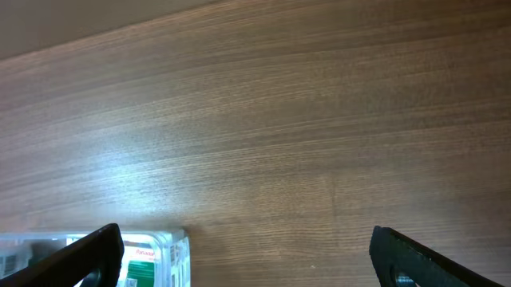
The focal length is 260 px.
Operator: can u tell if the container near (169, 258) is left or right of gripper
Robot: Left.
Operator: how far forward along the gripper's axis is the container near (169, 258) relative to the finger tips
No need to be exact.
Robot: 14 centimetres.
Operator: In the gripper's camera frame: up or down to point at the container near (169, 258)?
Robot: Down.
